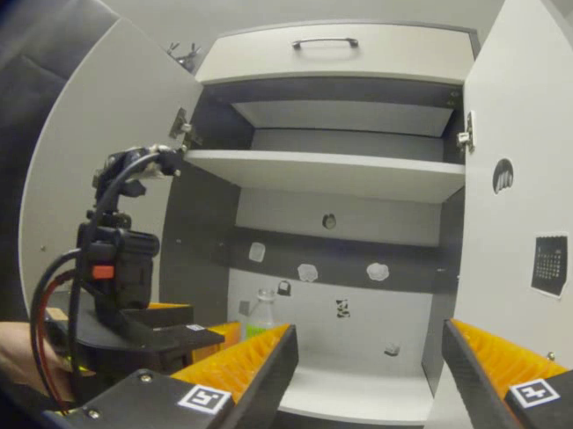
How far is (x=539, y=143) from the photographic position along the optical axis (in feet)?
0.437

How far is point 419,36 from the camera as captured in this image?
36.4 centimetres

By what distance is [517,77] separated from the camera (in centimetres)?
15.6

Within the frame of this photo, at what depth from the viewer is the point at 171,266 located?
0.477 m

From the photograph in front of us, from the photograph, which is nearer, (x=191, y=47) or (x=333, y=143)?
(x=333, y=143)

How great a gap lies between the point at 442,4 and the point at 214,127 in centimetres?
170.2

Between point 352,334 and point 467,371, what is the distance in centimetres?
55.0

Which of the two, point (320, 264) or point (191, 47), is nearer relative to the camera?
point (320, 264)

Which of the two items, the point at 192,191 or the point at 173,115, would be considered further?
the point at 192,191

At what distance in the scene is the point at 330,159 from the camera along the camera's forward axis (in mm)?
383

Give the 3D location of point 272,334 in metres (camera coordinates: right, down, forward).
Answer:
(-0.011, 0.072, 0.140)

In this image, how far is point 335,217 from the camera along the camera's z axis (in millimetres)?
613

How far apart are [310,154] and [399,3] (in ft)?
5.308

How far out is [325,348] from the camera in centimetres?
59.6

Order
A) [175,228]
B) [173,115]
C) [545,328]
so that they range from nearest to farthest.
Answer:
1. [545,328]
2. [173,115]
3. [175,228]

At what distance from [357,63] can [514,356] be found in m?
0.460

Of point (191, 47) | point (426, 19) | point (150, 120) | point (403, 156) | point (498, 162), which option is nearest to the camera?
point (498, 162)

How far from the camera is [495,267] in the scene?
197 mm

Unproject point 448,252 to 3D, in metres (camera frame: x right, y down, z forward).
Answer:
(0.279, 0.079, 0.430)

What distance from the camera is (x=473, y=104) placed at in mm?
287

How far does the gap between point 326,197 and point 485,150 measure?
401 millimetres

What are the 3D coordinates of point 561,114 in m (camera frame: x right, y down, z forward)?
(0.163, -0.073, 0.101)

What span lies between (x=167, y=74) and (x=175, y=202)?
0.801 ft
